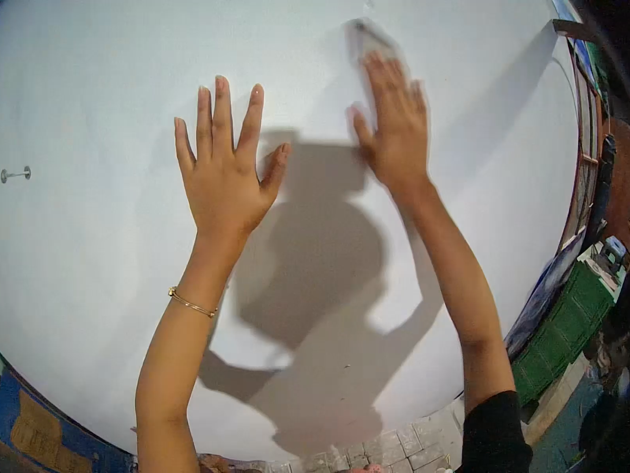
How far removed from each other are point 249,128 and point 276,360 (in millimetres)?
392

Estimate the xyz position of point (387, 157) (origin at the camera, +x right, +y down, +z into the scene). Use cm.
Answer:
(7.9, -8.4, 24.2)

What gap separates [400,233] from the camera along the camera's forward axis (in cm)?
32.8

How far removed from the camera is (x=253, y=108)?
0.677ft

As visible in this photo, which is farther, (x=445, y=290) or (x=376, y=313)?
(x=376, y=313)

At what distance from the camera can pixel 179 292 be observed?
21.7 cm

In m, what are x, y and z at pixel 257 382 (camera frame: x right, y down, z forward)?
(-0.111, 0.304, 0.428)

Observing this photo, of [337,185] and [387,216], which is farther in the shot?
[387,216]

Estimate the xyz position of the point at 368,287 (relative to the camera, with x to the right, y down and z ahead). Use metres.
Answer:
(0.084, 0.078, 0.367)

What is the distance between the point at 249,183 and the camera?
0.739ft

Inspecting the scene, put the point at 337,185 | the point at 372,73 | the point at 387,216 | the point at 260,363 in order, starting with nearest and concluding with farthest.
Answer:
the point at 372,73, the point at 337,185, the point at 387,216, the point at 260,363

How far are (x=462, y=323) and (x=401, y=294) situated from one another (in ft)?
0.47

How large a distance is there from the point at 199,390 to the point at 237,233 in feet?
1.34

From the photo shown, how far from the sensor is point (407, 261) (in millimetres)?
361

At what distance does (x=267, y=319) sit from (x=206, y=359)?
15.6 centimetres

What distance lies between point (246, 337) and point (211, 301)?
0.572 ft

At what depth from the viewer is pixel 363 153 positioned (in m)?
0.27

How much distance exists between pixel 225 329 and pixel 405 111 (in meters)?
0.39

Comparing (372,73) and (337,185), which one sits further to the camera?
(337,185)

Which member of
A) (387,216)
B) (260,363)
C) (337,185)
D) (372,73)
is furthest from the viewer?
(260,363)

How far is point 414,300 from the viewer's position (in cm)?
42.0

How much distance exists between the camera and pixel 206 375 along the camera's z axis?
386 millimetres

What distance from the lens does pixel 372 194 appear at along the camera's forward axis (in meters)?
0.29
